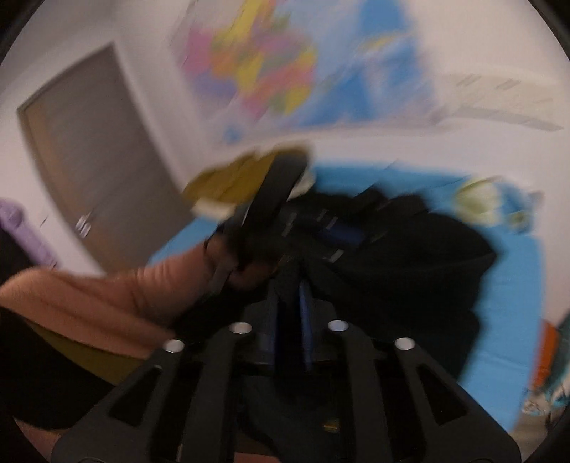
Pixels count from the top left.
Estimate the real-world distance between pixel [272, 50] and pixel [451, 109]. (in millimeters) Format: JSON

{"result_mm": 454}

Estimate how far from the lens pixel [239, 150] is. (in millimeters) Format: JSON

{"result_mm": 860}

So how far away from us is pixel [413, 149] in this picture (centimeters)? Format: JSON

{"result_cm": 40.3}

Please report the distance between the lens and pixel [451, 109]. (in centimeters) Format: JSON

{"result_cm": 28.1}

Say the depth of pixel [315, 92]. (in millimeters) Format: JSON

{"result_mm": 468}

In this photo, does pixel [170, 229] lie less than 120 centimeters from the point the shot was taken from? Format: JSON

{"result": false}

